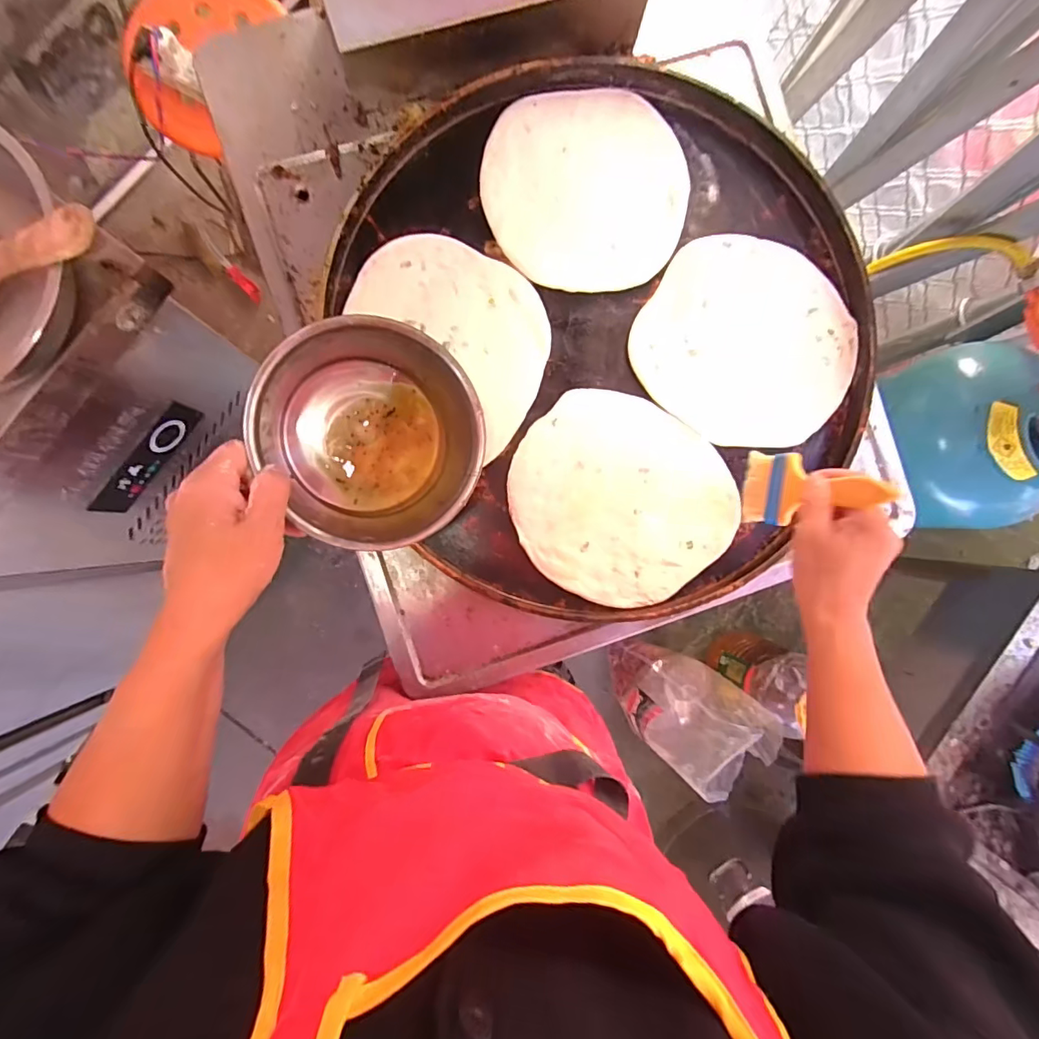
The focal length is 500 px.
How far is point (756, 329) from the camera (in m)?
0.54
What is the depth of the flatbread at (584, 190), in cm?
52.9
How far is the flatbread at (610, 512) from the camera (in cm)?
52.8
